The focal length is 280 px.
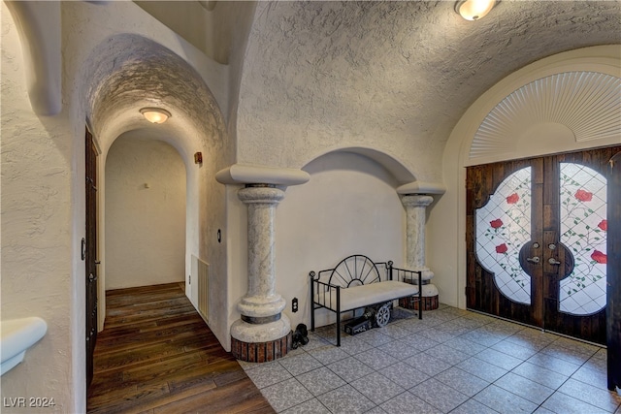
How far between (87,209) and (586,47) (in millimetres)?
4843

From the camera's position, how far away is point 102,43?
1.65 meters

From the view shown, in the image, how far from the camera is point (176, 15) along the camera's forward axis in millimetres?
2451

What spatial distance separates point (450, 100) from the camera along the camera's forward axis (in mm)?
3555

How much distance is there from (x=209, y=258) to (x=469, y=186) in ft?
11.6

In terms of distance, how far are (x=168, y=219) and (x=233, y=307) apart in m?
3.71

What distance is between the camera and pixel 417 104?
11.1 feet

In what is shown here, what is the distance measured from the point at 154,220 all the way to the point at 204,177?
274 cm

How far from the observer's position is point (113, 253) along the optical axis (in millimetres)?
5156

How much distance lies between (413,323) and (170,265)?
183 inches

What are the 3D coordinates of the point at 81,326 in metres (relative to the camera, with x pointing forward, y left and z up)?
(1.65, 1.34, -0.70)

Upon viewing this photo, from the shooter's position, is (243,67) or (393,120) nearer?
(243,67)

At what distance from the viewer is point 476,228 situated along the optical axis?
12.4 ft

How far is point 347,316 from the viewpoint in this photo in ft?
11.6

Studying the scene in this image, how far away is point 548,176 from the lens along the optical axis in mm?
3152

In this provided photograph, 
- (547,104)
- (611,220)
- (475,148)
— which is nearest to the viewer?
(611,220)

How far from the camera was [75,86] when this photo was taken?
145 centimetres

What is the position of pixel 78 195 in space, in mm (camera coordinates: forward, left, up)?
(1567, 1300, 65)

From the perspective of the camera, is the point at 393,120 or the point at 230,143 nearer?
the point at 230,143

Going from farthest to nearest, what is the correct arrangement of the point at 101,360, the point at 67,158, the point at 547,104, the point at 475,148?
1. the point at 475,148
2. the point at 547,104
3. the point at 101,360
4. the point at 67,158

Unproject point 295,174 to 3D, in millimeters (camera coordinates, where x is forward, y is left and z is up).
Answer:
(2752, 148, 324)

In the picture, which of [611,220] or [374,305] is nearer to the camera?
[611,220]

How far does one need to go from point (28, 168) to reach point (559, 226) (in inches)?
174
